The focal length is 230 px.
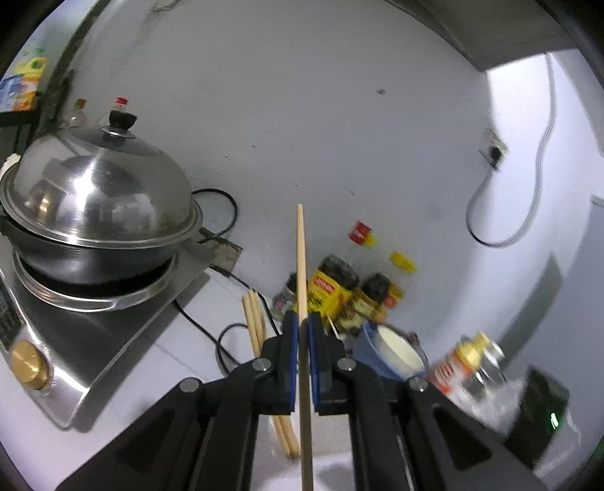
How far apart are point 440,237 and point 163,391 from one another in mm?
627

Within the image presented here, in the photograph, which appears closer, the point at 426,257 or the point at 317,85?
the point at 317,85

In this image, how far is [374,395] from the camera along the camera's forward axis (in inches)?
2.40

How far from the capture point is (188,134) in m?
0.440

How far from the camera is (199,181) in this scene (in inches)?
18.65

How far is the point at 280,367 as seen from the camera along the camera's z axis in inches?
3.12

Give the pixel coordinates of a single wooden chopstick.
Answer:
[301, 261]

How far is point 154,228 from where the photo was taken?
0.693 ft

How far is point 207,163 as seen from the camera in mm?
462

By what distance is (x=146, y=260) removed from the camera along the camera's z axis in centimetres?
20.2

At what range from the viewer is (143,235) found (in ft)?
0.636

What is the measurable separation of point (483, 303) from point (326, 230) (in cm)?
57.1

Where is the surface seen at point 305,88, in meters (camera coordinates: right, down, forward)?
(0.008, -0.333, 0.413)

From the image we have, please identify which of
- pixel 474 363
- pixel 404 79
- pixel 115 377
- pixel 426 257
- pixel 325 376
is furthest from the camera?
pixel 426 257

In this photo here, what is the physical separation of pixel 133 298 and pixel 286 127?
1.362ft

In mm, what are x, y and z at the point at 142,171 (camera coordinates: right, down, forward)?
(-173, -84, 203)

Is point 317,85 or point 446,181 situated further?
point 446,181

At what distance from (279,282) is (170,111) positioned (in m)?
0.497
